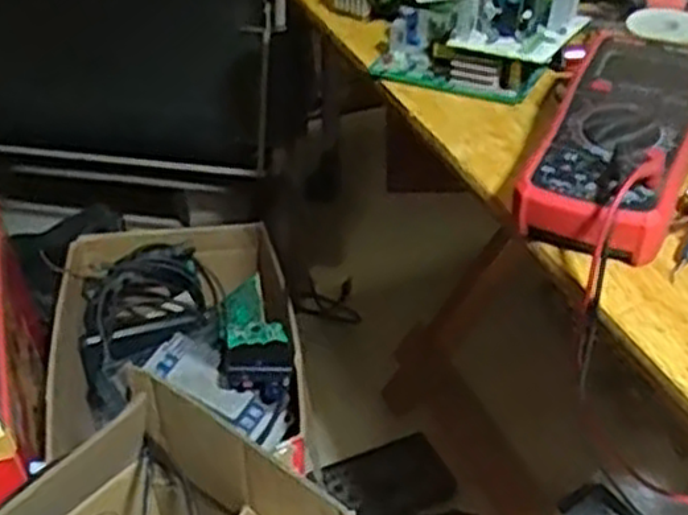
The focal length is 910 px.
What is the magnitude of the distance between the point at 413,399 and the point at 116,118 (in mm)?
524

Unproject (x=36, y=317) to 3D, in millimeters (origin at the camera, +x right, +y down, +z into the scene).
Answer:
(-384, 75, 1127)

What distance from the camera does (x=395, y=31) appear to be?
28.06 inches

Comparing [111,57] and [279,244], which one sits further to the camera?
[279,244]

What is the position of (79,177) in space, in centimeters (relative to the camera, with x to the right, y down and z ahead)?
(-37.8, -11.4, 130.1)

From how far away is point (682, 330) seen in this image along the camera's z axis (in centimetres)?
48.4

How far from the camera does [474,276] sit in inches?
42.64

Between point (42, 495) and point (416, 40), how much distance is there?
441 mm

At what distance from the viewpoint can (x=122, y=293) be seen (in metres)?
1.10

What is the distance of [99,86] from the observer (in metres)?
1.17

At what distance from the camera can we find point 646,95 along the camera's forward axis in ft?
1.90

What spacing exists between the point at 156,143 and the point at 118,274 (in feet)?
0.61

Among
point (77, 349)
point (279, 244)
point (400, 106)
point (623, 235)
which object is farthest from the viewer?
point (279, 244)

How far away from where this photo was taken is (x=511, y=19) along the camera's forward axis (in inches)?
27.20

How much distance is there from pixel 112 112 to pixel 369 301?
43.6cm

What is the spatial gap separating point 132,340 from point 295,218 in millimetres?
302

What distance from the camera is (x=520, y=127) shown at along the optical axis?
642 mm

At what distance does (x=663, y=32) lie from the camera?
2.100ft

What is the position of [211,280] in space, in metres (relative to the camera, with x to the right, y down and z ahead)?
(-0.170, 0.030, 1.167)

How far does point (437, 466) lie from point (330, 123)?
1.550 ft

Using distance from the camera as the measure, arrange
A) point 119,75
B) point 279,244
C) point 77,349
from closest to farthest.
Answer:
1. point 77,349
2. point 119,75
3. point 279,244

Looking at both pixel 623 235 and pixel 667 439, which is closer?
pixel 623 235

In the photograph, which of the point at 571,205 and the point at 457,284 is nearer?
the point at 571,205
